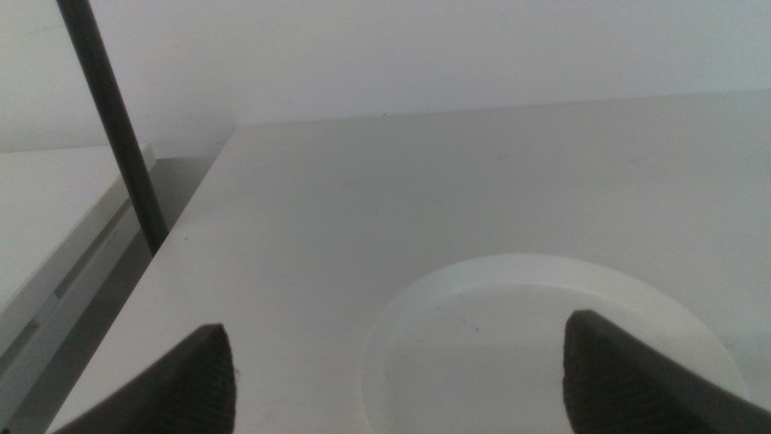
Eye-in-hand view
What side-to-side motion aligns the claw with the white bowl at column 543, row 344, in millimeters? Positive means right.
86
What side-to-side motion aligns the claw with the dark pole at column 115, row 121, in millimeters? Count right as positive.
-196
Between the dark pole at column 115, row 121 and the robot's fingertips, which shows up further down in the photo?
the robot's fingertips
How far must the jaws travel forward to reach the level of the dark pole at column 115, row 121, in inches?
11
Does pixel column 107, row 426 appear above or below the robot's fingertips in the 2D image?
below
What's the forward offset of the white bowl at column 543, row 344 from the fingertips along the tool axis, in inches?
6
